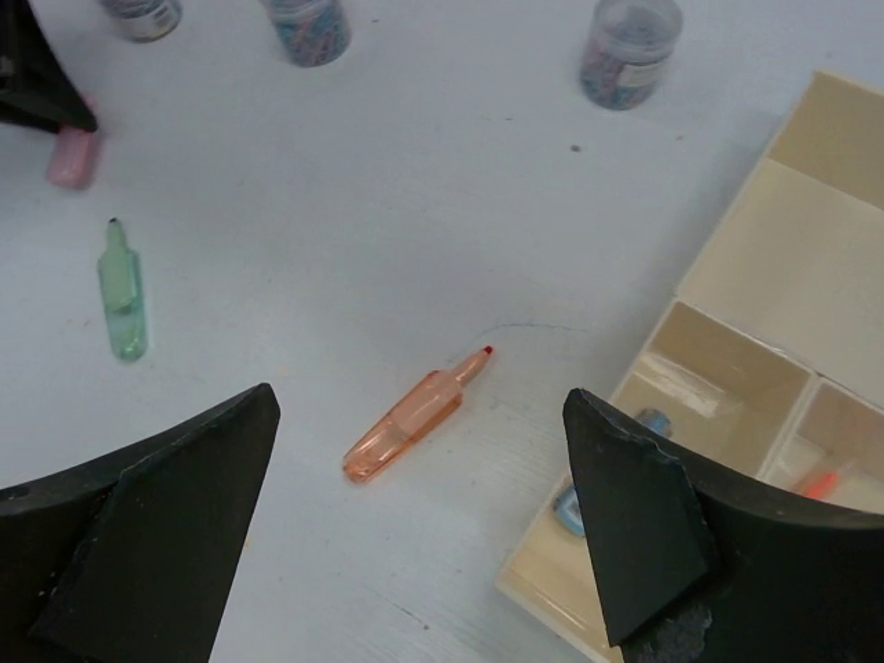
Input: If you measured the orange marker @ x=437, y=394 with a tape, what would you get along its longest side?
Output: 11.7 cm
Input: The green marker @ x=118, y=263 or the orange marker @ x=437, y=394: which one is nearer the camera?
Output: the orange marker
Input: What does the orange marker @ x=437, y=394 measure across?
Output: 2.6 cm
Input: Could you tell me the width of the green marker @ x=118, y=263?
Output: 2.7 cm
